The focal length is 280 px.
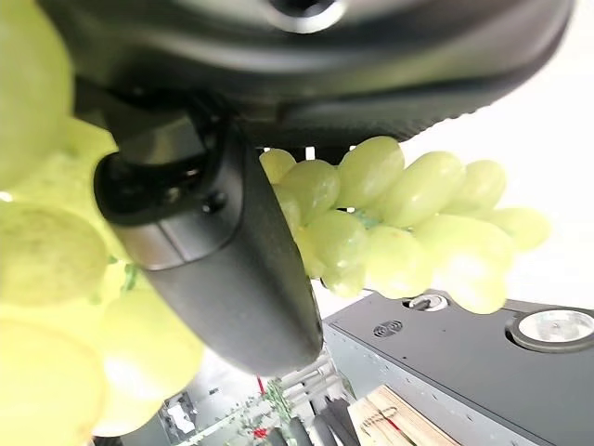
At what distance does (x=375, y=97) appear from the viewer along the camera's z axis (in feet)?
0.20

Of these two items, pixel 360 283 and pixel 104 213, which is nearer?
pixel 104 213

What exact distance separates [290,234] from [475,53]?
0.06 metres

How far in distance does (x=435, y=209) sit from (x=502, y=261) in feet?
0.09

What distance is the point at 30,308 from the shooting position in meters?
0.06

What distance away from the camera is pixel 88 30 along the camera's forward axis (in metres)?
0.04

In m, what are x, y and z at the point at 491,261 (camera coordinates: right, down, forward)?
(0.059, 0.010, 0.084)

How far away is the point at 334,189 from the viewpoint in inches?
3.99

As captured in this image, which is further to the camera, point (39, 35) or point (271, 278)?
point (271, 278)

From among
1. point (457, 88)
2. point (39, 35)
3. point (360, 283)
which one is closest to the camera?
point (39, 35)

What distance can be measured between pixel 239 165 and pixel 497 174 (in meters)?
0.10

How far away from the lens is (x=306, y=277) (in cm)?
8.7

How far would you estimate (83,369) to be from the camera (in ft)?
0.21

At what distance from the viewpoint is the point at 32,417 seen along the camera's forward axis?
55mm

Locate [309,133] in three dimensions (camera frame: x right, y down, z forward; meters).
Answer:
(0.004, -0.027, 0.077)

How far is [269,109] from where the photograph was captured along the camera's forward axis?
6.2 centimetres

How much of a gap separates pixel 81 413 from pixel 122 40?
77mm

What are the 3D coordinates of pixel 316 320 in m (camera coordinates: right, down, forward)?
(0.006, 0.028, 0.087)

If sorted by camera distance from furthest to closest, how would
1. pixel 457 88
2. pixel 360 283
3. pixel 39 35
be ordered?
pixel 360 283
pixel 457 88
pixel 39 35

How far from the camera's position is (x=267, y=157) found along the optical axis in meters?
0.11

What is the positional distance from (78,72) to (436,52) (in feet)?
0.21

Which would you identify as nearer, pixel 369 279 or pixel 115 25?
pixel 115 25
